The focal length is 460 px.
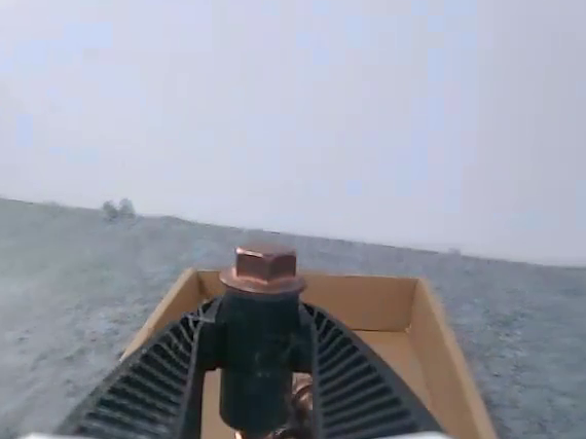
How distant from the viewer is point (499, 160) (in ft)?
1.354

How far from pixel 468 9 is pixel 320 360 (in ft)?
1.234

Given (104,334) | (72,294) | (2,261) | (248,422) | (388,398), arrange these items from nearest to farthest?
(388,398), (248,422), (104,334), (72,294), (2,261)

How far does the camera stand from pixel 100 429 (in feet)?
0.250

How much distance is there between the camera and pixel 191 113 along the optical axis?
49.2cm

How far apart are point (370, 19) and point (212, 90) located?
17.2cm

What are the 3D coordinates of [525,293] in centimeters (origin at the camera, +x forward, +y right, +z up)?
(37.3, 18.6, -5.9)

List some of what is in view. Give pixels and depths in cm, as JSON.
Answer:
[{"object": "pale wall", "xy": [361, 89], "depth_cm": 43.0}]

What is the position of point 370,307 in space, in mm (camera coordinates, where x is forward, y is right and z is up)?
(311, 52, -59)

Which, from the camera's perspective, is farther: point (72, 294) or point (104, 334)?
point (72, 294)

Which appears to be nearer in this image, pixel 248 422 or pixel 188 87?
pixel 248 422

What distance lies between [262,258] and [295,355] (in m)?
0.026

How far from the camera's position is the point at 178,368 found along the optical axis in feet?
0.314

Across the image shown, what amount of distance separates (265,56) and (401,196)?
0.622ft

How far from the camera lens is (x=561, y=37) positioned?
37.0 centimetres

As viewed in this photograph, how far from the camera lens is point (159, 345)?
101 millimetres

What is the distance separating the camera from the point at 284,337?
11.2 cm

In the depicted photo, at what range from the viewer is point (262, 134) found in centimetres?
47.4
